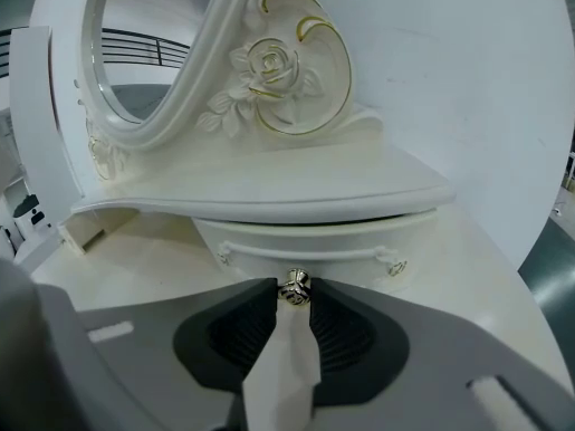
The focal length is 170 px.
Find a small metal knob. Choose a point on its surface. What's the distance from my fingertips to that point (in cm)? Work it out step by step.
Where the fingertips would meet: pixel (285, 280), depth ≈ 10.7 cm
Small metal knob: pixel (297, 288), depth ≈ 8.6 cm
Forward = object depth − fingertip depth = 8.6 − 10.7 = -2.1 cm
Right of the fingertips ≈ 0.8 cm
Down from the fingertips ≈ -0.5 cm
Straight-line distance = √(forward² + right² + down²) = √((-2.1)² + 0.8² + (-0.5)²) = 2.3 cm
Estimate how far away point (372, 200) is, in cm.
8.2
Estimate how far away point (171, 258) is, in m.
0.197
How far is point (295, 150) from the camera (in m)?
0.201
